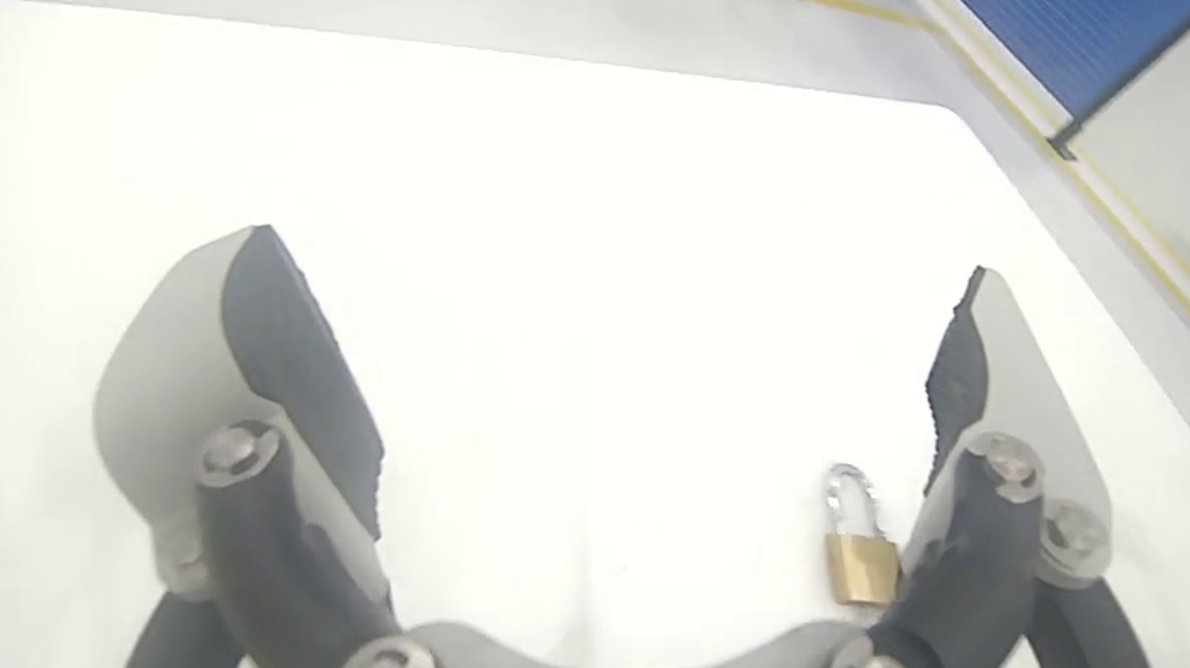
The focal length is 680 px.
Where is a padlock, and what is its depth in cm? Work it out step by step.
Location: (864, 562)
Edge pixels: (858, 469), (865, 605)
Apparent size = sqrt((865 - 858)^2 + (605 - 469)^2) = 136 px
True size ≈ 7.4 cm
Distance = focal length * true size / apparent size = 680 * 7.4 / 136 = 37.0 cm
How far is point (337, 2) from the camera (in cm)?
142.7
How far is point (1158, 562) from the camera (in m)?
0.50
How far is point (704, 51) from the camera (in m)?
2.06
